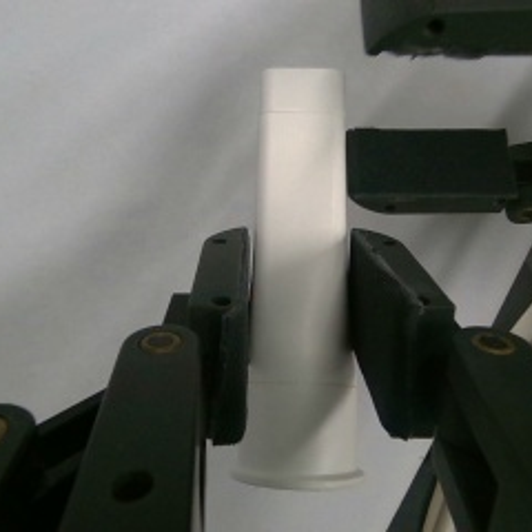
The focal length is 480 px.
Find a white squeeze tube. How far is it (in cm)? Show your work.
Position in the image: (300, 440)
Edge pixels: (298, 69), (298, 488)
Size in the image = 488 − 69 = 419 px
True size ≈ 8.7 cm
Distance from the camera = focal length × true size / size in the image = 480 × 8.7 / 419 = 10.0 cm
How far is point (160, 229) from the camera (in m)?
0.15
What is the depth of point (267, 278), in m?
0.10
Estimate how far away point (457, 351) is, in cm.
7.1
